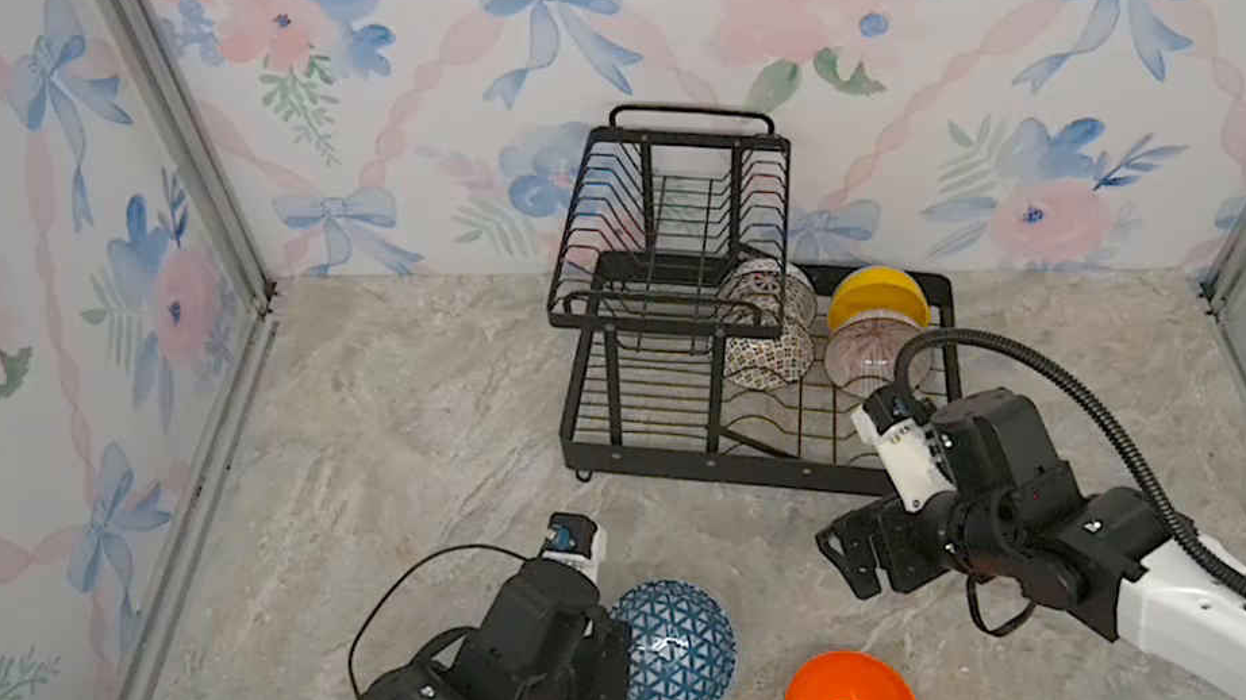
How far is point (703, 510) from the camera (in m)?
1.033
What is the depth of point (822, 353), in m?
1.079
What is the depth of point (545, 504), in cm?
103.5
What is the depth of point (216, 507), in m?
1.053
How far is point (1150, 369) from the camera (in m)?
1.156
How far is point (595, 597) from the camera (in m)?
0.662
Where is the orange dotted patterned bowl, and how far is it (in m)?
(784, 358), 1.122 m
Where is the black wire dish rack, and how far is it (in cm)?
(699, 353), 90.3 cm
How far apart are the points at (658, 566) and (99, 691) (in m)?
0.534
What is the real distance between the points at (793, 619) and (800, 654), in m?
0.035
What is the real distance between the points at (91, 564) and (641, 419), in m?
0.544
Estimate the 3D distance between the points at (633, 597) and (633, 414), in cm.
31.1
